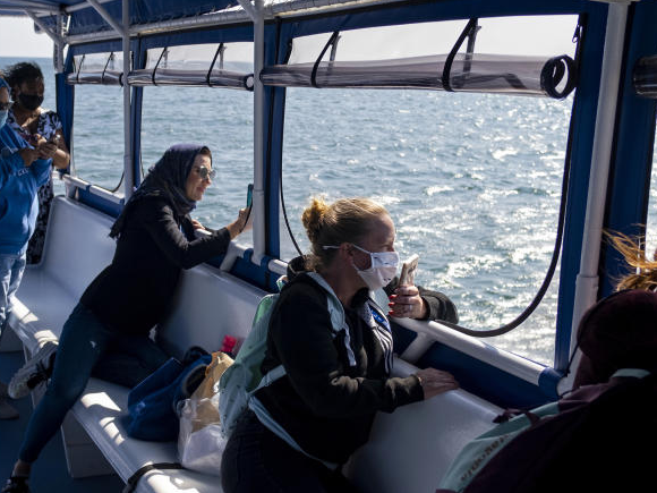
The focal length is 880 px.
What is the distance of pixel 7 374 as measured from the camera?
4.93 m

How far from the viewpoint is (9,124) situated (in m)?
4.02

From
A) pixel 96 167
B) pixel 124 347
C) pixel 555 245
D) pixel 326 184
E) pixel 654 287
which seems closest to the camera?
pixel 654 287

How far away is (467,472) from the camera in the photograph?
158 centimetres

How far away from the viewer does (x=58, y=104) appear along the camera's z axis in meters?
6.94

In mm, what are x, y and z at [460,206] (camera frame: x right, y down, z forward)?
(3051, -913, 20639)

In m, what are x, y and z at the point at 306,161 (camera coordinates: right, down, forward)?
(-0.60, -2.29, 23.95)

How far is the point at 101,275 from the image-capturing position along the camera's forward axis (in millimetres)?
3725

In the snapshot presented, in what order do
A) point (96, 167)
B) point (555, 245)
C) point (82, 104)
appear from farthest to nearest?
point (82, 104), point (96, 167), point (555, 245)

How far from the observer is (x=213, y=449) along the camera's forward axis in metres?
2.85

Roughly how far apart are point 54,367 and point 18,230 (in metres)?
0.87

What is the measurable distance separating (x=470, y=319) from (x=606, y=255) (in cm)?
1111

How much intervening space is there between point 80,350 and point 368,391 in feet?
5.21

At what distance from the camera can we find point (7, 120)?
13.2ft

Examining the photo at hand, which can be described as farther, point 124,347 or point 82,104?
point 82,104

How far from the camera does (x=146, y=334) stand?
3881mm

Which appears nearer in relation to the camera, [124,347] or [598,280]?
[598,280]

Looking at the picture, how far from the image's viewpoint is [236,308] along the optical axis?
3680mm

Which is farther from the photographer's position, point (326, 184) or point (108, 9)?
point (326, 184)

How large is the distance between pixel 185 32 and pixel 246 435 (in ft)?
9.65

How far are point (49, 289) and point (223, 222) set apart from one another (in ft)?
37.4

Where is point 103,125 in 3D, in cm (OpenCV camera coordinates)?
(-1045, -562, 4094)

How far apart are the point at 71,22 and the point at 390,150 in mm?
19388
